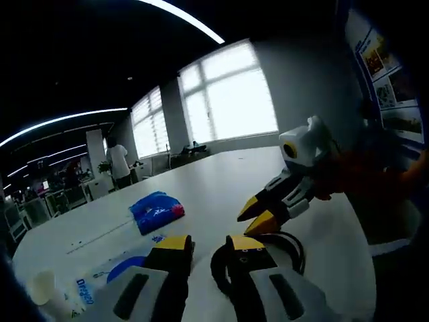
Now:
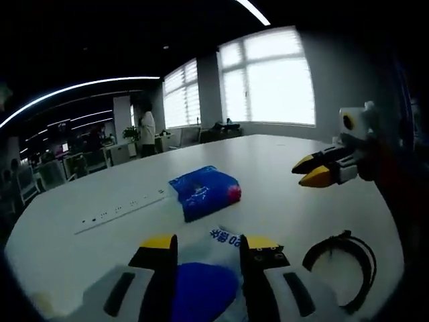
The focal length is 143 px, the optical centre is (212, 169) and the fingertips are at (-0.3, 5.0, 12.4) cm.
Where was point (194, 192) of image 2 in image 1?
[145, 213]
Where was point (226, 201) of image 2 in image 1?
[172, 217]
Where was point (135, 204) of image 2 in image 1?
[110, 227]
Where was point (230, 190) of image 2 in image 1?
[173, 208]
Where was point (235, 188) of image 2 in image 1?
[178, 206]
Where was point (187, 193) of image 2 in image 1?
[141, 214]
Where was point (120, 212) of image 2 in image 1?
[100, 234]
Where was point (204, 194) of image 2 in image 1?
[153, 214]
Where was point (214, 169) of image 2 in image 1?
[160, 193]
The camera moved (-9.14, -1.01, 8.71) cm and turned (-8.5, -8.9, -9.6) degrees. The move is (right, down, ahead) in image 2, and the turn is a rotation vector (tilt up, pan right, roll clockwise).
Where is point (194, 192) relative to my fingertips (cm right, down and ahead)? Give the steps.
In image 1: (145, 213)
Lens distortion: too large to triangulate
Depth ≈ 26.5 cm
Right of the camera ≈ -3.5 cm
Down from the camera ≈ 4.4 cm
From the fingertips = (right, down, depth) - fingertips = (-3.5, 4.4, 26.5) - (-0.3, 5.0, 12.4) = (-3.2, -0.6, 14.1) cm
If I closed now, would that point be between the fingertips? no
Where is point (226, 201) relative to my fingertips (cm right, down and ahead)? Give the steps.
In image 1: (172, 217)
Lens distortion: too large to triangulate
Depth ≈ 27.9 cm
Right of the camera ≈ 2.8 cm
Down from the camera ≈ 6.4 cm
From the fingertips = (right, down, depth) - fingertips = (2.8, 6.4, 27.9) - (-0.3, 5.0, 12.4) = (3.1, 1.4, 15.5) cm
If I closed now, would that point be between the fingertips? no
